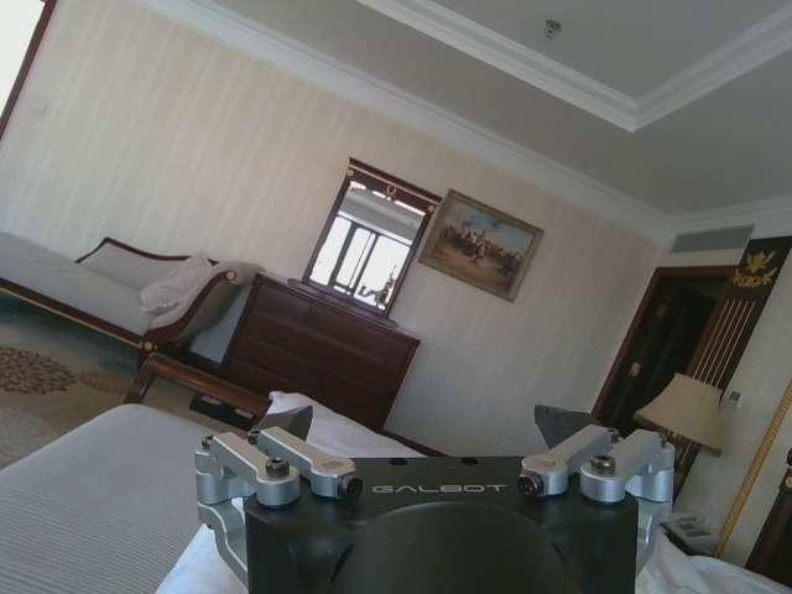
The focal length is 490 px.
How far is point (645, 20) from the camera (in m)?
2.085
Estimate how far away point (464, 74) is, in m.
2.970
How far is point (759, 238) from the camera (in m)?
2.890
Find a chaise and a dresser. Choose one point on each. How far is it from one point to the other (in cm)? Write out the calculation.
Chaise: at (94, 290), depth ≈ 297.4 cm
Dresser: at (298, 340), depth ≈ 322.0 cm
Difference across the image ≈ 125.0 cm
Depth difference = 322.0 - 297.4 = 24.6 cm
Straight-line distance = sqrt(difference across the image^2 + depth difference^2) = sqrt(125.0^2 + 24.6^2) = 127.4 cm
